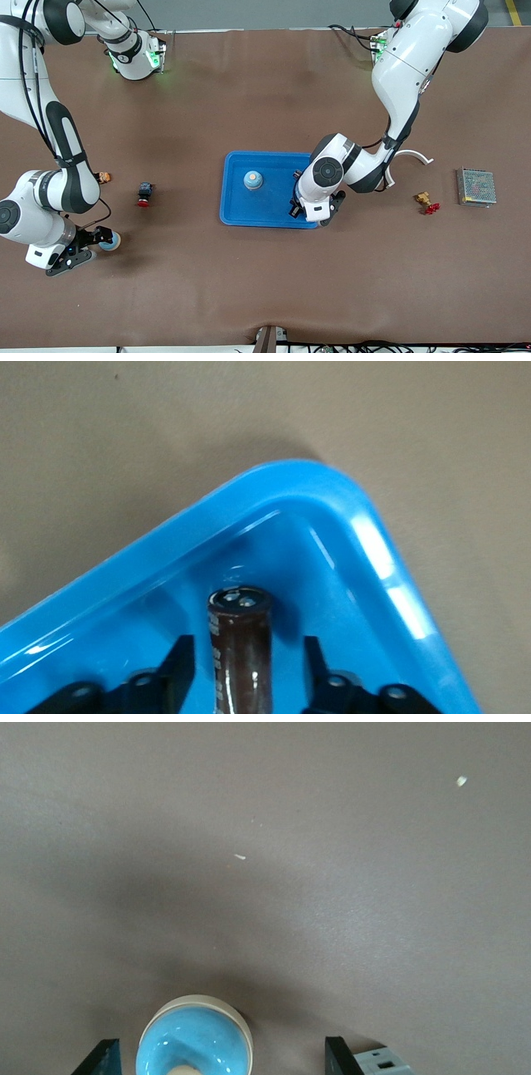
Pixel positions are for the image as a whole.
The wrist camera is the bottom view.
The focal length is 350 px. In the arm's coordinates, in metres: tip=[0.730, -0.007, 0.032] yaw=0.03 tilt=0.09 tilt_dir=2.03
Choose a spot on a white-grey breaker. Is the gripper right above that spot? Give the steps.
White-grey breaker: at (388, 1073)
Where the gripper would land: (224, 1037)
Error right in the picture ≈ 0.080 m
Error up in the picture ≈ -0.017 m
Picture right, in the arm's axes = (cos(yaw), sin(yaw)) = (cos(0.03), sin(0.03)) = (1.000, 0.030)
Picture up, in the arm's axes = (-sin(yaw), cos(yaw)) = (-0.030, 1.000)
Move = error right * picture right + error up * picture up = 0.080 * (1.000, 0.030) + (-0.017) * (-0.030, 1.000) = (0.081, -0.015) m
New position = tip + move = (0.730, -0.007) + (0.081, -0.015) = (0.811, -0.022) m
Length of the move = sqrt(0.081^2 + (-0.015)^2) = 0.082 m
Lined up (within 0.02 m)? 0.082 >= 0.02, so no
